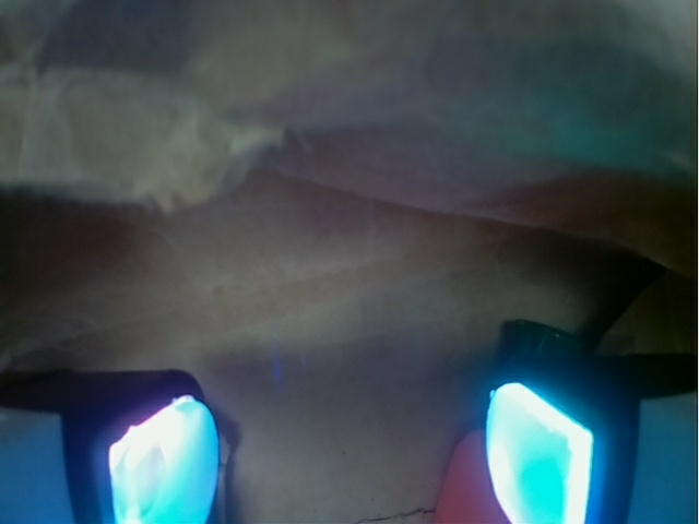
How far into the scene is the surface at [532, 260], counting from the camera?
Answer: 11.1cm
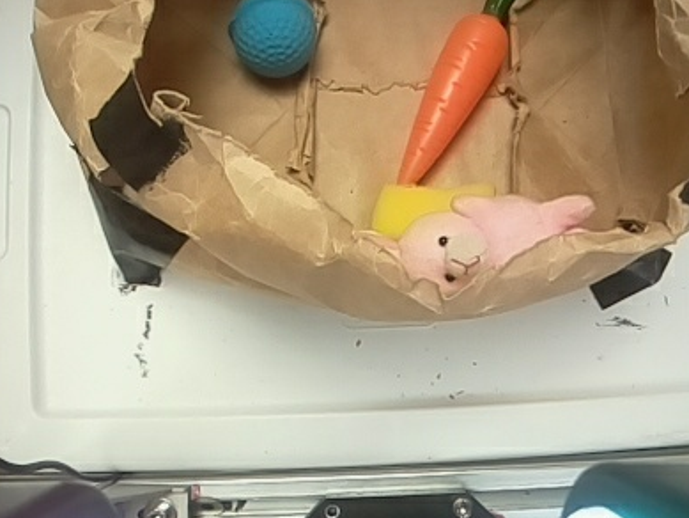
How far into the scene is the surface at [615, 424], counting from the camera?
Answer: 28.3cm
